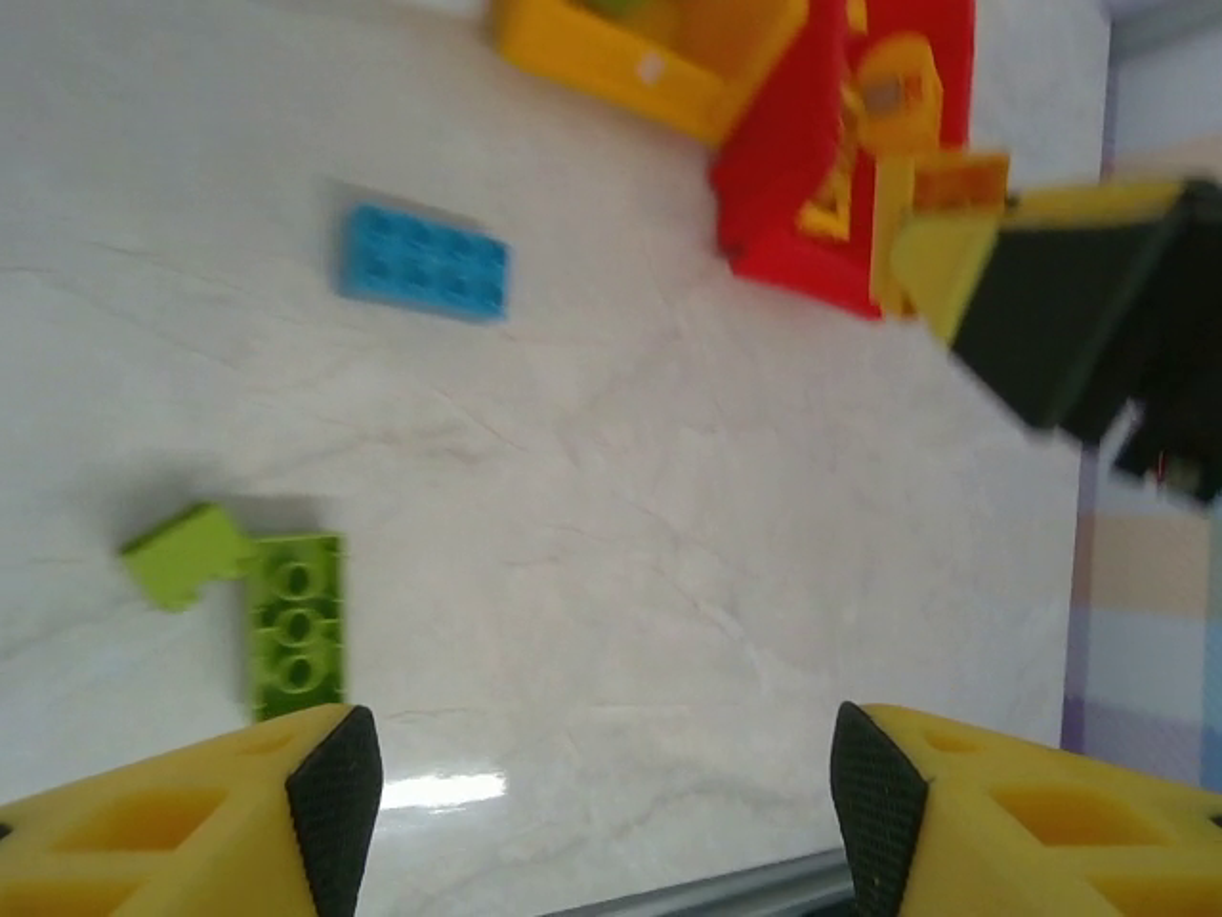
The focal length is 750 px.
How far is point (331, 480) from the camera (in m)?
0.284
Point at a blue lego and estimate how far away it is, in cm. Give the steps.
Position in the image: (405, 258)
Endpoints: (346, 248), (507, 280)
Apparent span = √((507 - 346)² + (280 - 248)²) = 164 px
Physical span ≈ 6.4 cm
Distance from the camera = focal length × physical span / apparent span = 750 × 6.4 / 164 = 29.3 cm
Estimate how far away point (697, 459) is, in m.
0.392
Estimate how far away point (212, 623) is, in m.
0.260
